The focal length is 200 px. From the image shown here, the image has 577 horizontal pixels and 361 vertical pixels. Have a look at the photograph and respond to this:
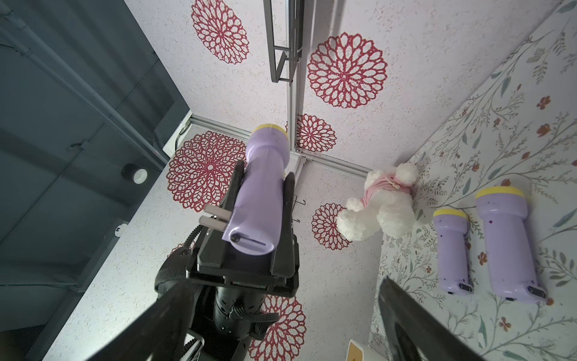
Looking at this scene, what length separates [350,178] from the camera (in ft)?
2.83

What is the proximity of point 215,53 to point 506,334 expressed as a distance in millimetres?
811

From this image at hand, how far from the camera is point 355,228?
50.1 centimetres

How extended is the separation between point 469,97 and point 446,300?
38.9 centimetres

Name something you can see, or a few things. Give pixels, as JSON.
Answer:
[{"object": "plug", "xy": [215, 215]}]

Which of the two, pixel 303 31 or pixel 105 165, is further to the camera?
pixel 105 165

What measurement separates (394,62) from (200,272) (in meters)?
0.55

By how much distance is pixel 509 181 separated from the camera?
28.8cm

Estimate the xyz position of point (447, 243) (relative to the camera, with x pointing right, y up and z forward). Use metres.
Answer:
(0.265, -0.102, 0.330)

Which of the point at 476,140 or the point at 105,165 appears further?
the point at 105,165

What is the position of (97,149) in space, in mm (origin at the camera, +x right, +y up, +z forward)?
(-2322, 321, 2480)

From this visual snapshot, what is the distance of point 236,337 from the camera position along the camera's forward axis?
221 mm

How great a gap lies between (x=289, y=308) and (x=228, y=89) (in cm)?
74.8

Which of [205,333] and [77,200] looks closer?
[205,333]

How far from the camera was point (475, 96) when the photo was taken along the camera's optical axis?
0.42m

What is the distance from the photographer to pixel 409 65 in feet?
1.52

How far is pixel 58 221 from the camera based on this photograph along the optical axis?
7.512 ft

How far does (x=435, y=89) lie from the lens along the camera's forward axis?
1.595 feet
